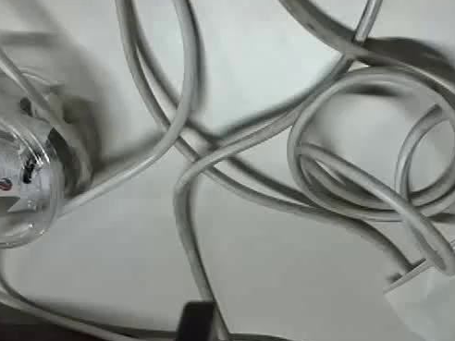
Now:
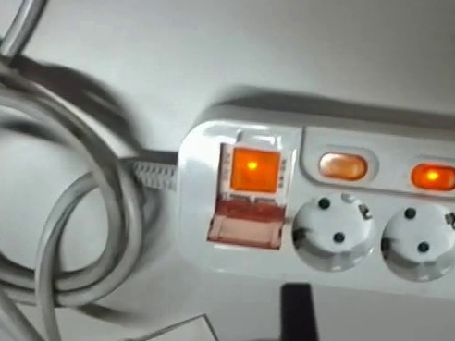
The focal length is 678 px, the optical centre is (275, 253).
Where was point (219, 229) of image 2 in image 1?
out of view
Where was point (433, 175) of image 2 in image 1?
out of view
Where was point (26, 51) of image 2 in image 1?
[371, 33]
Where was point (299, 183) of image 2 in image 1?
out of view
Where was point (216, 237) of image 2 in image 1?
out of view
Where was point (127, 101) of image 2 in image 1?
[451, 51]
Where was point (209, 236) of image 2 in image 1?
out of view
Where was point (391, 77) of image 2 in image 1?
out of view
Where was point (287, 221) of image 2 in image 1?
out of view
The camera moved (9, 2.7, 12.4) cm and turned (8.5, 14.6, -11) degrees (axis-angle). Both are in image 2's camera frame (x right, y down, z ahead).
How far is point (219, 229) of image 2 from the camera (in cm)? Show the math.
Match in image 1: out of view, so can't triangulate
Estimated depth ≈ 30.6 cm
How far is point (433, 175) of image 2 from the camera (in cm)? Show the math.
Match in image 1: out of view, so can't triangulate
Estimated depth ≈ 31.0 cm
